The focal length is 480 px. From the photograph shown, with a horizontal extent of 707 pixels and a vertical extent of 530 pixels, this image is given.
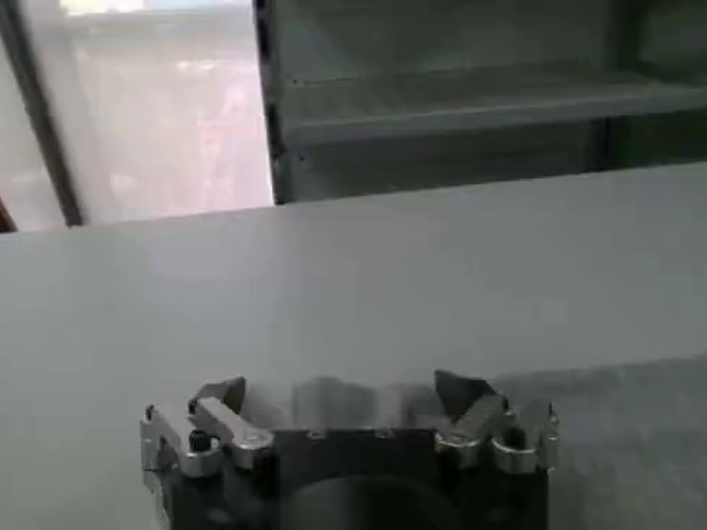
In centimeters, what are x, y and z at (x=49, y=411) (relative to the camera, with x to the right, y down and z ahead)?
(-14.2, 6.8, 20.8)

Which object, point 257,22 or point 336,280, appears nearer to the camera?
point 336,280

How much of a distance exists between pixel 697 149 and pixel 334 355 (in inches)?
47.66

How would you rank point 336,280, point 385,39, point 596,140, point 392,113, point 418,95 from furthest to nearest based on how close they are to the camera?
point 596,140 → point 385,39 → point 418,95 → point 392,113 → point 336,280

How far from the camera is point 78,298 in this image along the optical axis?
289 millimetres

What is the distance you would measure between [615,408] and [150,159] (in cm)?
152.6

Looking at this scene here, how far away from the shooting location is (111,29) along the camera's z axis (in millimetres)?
1288

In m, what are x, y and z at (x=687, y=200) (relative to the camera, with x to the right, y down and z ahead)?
(0.262, -0.050, 0.395)

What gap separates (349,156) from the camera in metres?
1.303

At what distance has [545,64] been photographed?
51.34 inches

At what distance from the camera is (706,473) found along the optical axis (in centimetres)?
18.3

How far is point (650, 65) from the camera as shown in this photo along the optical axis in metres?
1.228

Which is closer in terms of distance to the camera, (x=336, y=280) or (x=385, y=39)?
(x=336, y=280)

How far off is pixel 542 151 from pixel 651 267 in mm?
1180

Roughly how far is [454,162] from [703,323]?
3.778 ft

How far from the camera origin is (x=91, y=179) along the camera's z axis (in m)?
1.477

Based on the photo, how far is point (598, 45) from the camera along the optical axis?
52.00 inches

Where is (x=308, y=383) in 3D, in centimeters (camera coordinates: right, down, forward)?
(-2.1, 5.6, 22.3)

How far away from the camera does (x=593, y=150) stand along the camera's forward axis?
1414 mm

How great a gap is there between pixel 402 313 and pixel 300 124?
2.376 feet

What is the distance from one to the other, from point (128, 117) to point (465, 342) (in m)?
1.462

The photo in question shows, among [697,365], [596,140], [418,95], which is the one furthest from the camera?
[596,140]

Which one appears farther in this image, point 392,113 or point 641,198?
point 392,113
